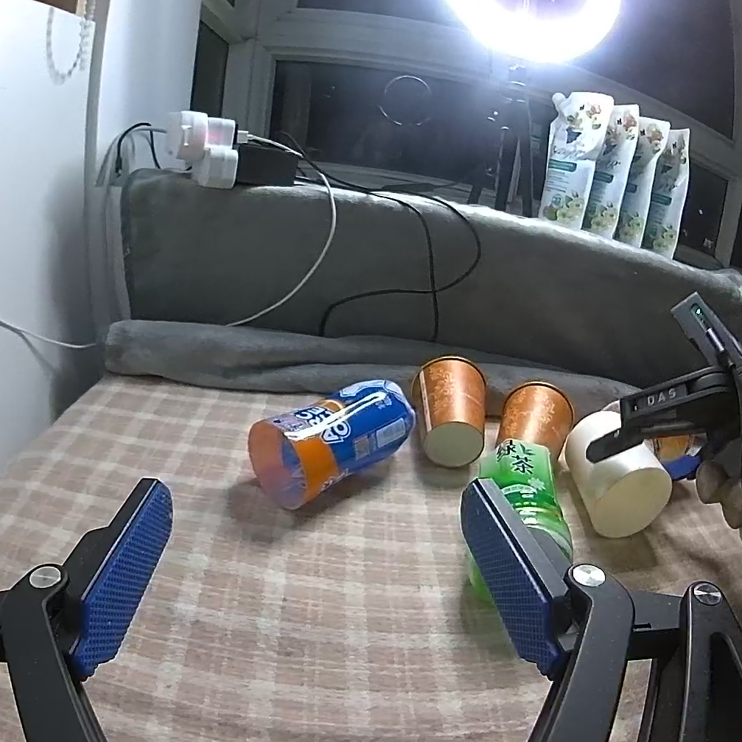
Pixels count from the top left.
Holding the camera still, in which sideways direction must the cloth at column 253, row 611 be moved to be centred in the image? right
If someone slid the blue-orange bottle over to the cloth at column 253, row 611, would it travel up or down in the frame? down
Is the blue-orange bottle thinner than 0.09 m in width? yes
